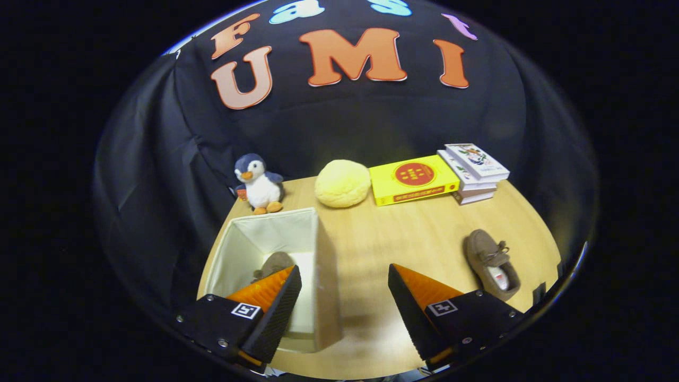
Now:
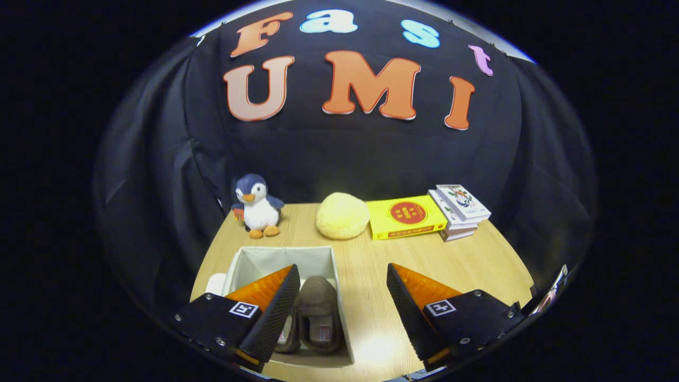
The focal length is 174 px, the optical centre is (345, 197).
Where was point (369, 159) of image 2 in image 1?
[368, 126]
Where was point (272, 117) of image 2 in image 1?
[264, 100]
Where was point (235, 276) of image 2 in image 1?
[223, 247]
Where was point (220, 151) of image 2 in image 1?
[224, 142]
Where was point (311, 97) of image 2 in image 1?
[296, 75]
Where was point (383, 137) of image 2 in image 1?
[377, 101]
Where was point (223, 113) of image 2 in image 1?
[219, 108]
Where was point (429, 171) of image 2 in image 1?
[436, 131]
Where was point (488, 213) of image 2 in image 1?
[506, 172]
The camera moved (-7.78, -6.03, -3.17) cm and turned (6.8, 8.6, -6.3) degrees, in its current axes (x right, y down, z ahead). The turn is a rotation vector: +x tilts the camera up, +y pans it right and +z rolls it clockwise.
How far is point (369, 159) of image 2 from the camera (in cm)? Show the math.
Same point in image 1: (368, 126)
Lens distortion: too large to triangulate
Depth by eye ≈ 71.8 cm
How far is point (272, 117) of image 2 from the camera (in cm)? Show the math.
Same point in image 1: (264, 100)
Lens distortion: too large to triangulate
Depth by eye ≈ 59.2 cm
